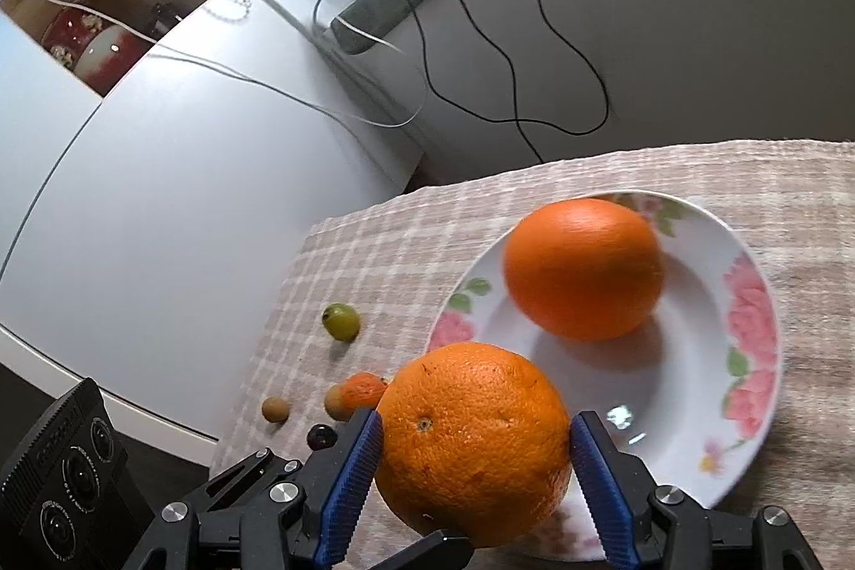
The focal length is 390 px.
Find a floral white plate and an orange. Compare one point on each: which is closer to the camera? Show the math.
Floral white plate: pixel (685, 391), depth ≈ 14.9 cm
Orange: pixel (474, 459), depth ≈ 10.6 cm
Compare the depths: 10.6 < 14.9
Closer to the camera: orange
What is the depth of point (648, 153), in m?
0.234
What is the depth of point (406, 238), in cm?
35.3
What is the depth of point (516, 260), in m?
0.171
